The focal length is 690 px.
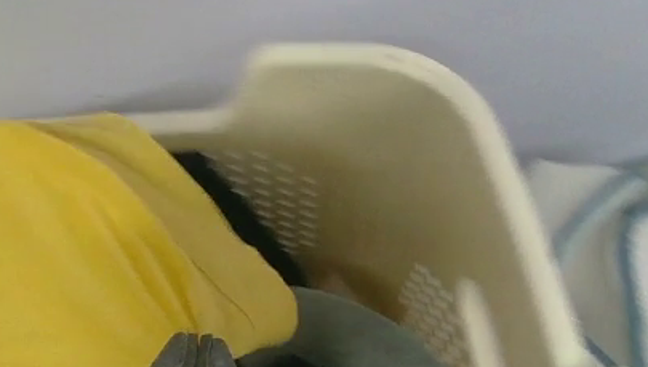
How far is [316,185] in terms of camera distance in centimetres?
30.2

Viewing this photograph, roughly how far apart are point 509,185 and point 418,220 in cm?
6.1

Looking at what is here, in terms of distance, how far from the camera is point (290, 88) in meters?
0.259

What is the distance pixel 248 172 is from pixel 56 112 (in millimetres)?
88

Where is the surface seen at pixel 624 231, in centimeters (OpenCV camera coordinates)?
(13.4, 2.3, 33.0)

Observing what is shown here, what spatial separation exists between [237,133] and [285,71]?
0.126ft

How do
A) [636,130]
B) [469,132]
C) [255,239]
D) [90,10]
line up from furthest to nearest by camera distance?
[636,130], [255,239], [90,10], [469,132]

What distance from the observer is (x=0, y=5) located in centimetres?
24.3

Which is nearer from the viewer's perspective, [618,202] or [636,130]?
[618,202]

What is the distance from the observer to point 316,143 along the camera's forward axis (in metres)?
0.279

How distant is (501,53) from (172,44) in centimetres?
15.8

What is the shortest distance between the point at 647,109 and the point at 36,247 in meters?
0.355

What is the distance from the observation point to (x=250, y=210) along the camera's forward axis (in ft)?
1.009

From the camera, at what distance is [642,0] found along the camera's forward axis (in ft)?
1.118

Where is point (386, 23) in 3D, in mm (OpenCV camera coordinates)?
(25, -66, 307)

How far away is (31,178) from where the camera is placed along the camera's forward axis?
0.719 feet

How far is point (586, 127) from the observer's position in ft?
1.406

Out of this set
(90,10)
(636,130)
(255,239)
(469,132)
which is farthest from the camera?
(636,130)

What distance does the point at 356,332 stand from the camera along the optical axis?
27.1cm

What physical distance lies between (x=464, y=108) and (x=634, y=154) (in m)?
0.277

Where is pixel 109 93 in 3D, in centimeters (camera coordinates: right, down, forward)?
(-9.3, -3.9, 29.5)

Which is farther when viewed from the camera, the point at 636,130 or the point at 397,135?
the point at 636,130

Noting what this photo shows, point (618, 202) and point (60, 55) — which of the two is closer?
point (60, 55)
